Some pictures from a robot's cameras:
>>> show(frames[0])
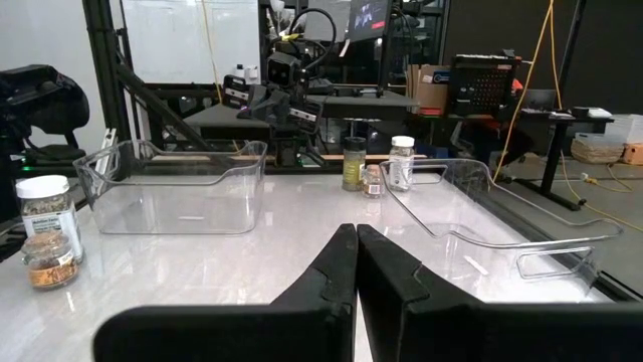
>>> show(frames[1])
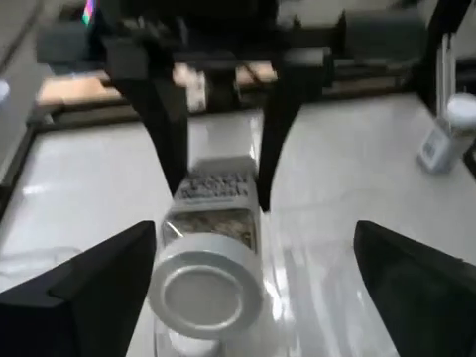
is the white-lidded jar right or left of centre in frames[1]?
right
